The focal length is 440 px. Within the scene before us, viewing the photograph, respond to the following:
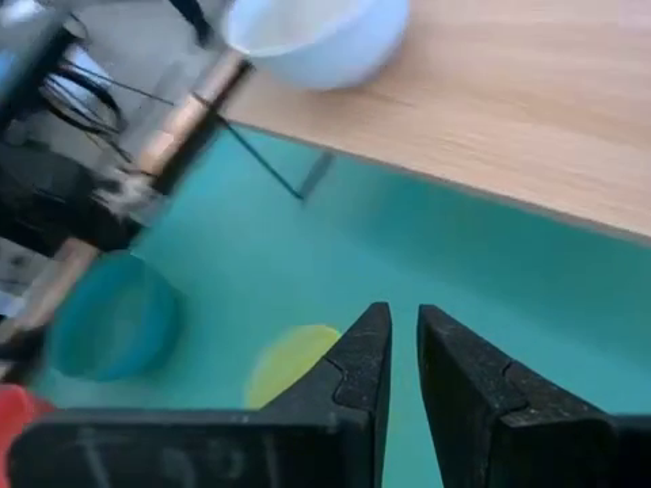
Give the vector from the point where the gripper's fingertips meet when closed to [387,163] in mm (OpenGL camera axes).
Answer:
(24, 76, -200)

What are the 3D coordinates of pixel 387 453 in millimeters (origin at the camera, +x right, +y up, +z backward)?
(52, -175, -363)

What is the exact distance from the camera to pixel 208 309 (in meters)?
0.540

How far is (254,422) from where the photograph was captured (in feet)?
0.113

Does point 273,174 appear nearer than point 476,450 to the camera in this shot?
No

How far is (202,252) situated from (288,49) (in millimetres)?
356

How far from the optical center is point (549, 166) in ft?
0.799

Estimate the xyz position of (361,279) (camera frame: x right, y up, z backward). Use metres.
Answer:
(0.038, -0.037, -0.454)

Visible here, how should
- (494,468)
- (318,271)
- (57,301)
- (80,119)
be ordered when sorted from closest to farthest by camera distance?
(494,468)
(318,271)
(57,301)
(80,119)

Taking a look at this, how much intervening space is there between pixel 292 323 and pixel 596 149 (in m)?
0.332

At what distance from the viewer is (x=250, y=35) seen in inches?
13.63

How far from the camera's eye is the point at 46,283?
0.696 metres

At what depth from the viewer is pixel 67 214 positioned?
56.9 cm

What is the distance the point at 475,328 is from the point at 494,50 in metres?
0.225

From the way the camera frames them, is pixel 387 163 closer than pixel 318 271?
Yes

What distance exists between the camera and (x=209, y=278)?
564mm

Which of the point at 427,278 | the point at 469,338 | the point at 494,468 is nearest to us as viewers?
the point at 494,468

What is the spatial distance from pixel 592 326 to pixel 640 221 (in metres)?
0.156

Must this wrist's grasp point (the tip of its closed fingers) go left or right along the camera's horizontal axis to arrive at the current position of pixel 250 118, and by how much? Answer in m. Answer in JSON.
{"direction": "left", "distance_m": 0.089}

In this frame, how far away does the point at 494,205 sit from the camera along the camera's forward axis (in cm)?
42.2

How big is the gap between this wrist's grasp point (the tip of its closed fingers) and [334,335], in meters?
0.300

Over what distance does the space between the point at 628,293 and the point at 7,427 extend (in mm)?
679

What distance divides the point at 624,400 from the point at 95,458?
366 mm

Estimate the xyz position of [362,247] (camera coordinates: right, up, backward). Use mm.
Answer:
(41, -4, -474)

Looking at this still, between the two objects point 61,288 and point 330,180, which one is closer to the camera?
point 330,180

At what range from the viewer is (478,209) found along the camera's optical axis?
42.8cm

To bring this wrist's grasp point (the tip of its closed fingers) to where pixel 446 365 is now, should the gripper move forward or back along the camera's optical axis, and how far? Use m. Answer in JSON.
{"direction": "back", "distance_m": 0.031}
